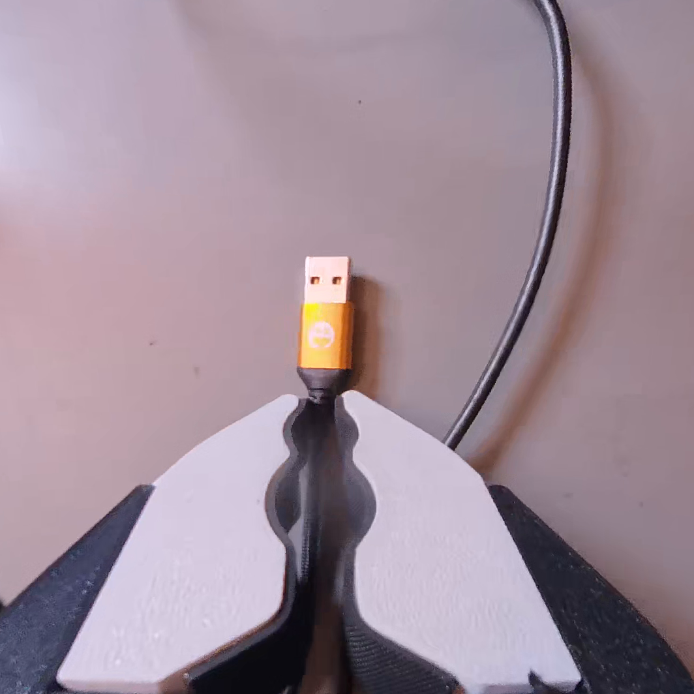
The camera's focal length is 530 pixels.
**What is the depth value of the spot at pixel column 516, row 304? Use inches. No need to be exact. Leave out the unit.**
6

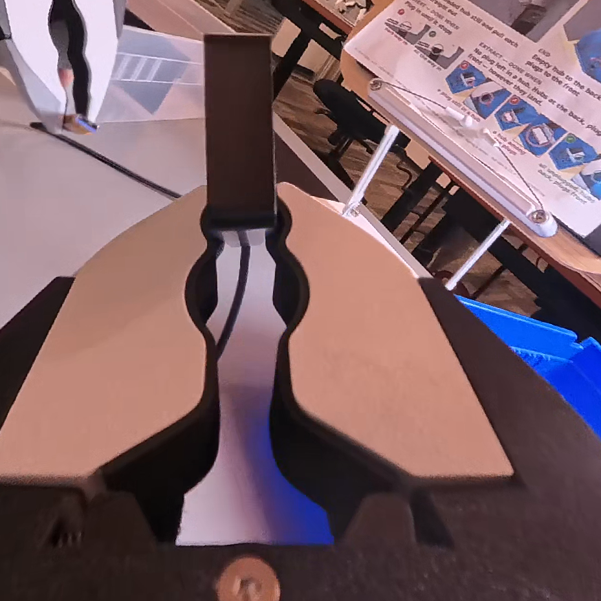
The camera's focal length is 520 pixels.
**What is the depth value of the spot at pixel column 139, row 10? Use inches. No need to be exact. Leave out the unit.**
24

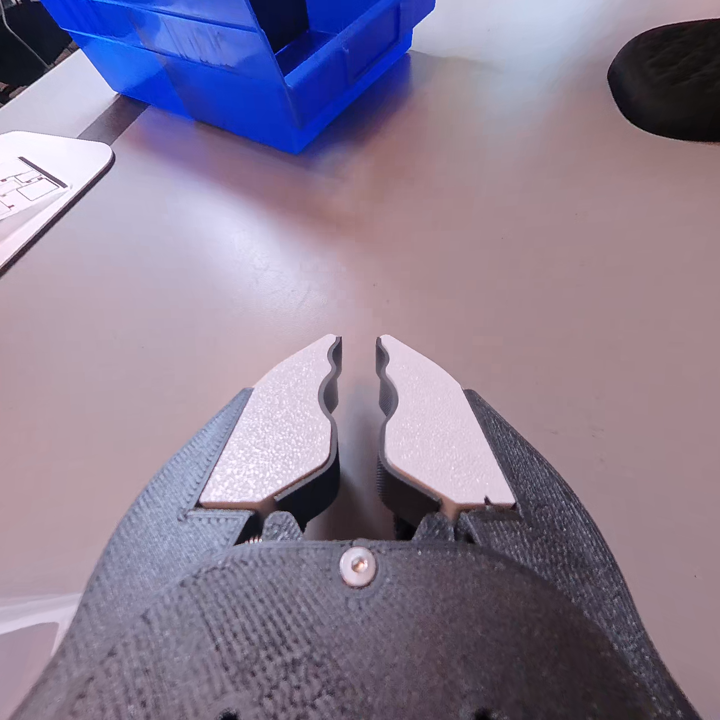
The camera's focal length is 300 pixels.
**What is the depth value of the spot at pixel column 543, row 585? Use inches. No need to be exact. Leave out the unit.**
2

